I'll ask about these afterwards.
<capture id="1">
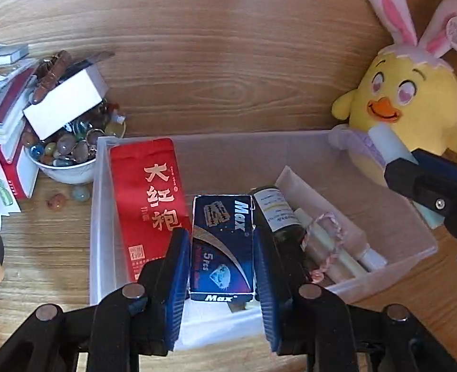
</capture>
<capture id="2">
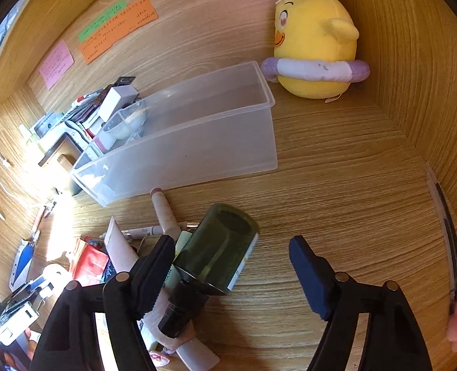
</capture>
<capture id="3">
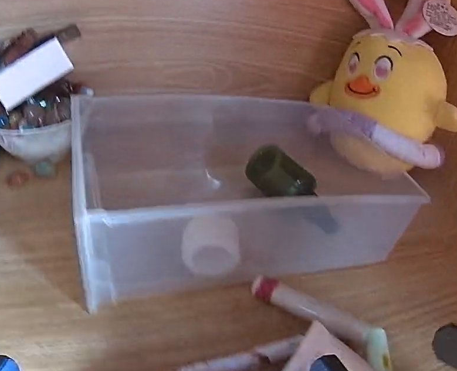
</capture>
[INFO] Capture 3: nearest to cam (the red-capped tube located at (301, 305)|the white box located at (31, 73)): The red-capped tube.
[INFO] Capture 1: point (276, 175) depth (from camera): 12 inches.
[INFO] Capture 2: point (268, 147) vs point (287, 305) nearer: Point (287, 305).
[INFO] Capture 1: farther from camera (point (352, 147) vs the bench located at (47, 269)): Point (352, 147).
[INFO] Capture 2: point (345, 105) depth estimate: 9 inches.
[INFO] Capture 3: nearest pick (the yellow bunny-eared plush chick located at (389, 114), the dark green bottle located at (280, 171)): The dark green bottle.
